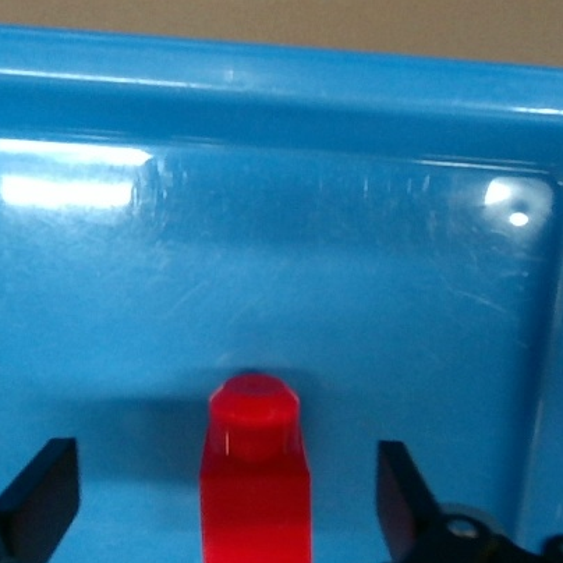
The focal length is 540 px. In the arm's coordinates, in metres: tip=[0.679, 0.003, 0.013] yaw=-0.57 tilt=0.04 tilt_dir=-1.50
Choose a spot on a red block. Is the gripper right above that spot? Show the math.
Red block: pixel (258, 507)
Spot straight below the gripper: (226, 476)
Gap right in the picture: about 0.010 m
Gap up in the picture: about 0.001 m
Picture right, in the arm's axes = (cos(yaw), sin(yaw)) = (cos(-0.57), sin(-0.57)) = (0.842, -0.540)
Picture up, in the arm's axes = (-sin(yaw), cos(yaw)) = (0.540, 0.842)
Move = gap right * picture right + gap up * picture up = 0.010 * (0.842, -0.540) + 0.001 * (0.540, 0.842) = (0.009, -0.005) m
New position = tip + move = (0.679, 0.003) + (0.009, -0.005) = (0.688, -0.002) m
Distance to move = sqrt(0.009^2 + (-0.005)^2) = 0.010 m
Lined up (within 0.02 m)? 0.010 < 0.02, so yes
